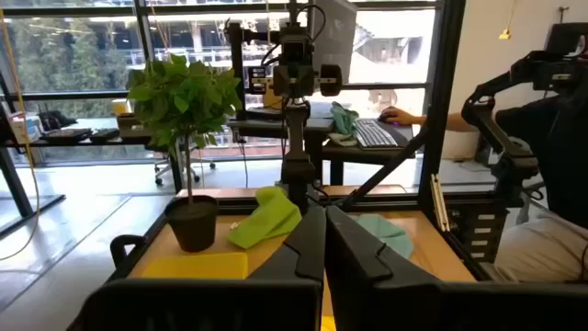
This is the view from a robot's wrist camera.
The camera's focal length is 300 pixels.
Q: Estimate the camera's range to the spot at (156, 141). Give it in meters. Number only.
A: 0.54
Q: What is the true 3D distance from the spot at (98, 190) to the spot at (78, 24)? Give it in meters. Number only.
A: 1.60
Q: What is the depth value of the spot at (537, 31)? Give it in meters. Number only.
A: 2.68
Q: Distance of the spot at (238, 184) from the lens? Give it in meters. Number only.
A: 2.64
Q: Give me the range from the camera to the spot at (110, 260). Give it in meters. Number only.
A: 1.86
